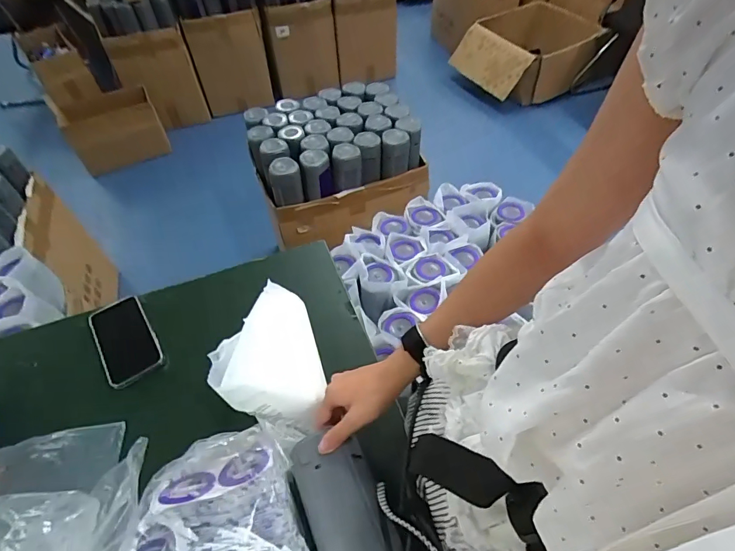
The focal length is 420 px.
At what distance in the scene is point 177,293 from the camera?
0.735 metres

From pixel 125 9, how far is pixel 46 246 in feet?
3.851

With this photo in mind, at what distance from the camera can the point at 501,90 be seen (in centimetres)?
246.7

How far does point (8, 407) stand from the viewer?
1.981 ft

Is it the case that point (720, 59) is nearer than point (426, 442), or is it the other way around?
point (720, 59)

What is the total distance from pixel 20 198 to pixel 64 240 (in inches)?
7.18

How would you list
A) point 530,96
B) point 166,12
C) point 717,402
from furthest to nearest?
point 530,96 > point 166,12 > point 717,402

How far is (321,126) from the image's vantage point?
1272 millimetres

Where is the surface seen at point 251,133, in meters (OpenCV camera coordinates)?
(-0.349, -0.426, 1.248)

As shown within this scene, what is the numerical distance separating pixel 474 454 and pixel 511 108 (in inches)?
104.56

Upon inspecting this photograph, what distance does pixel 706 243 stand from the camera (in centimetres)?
16.9

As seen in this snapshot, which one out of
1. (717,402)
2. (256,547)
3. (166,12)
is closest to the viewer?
(717,402)

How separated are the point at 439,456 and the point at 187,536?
0.304 metres

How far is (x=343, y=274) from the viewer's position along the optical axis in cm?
89.3

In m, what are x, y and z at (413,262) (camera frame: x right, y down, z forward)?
(0.100, -0.029, 0.903)

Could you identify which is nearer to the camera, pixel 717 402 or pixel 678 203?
pixel 717 402

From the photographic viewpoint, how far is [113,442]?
0.574 metres

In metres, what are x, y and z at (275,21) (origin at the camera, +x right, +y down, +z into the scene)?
(-0.523, -1.443, 2.361)

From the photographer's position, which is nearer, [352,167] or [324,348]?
[324,348]

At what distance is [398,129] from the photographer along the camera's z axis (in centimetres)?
127.0

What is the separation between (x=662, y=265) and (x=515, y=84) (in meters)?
2.623

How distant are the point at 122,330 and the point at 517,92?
2537 mm

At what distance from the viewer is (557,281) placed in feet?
1.053
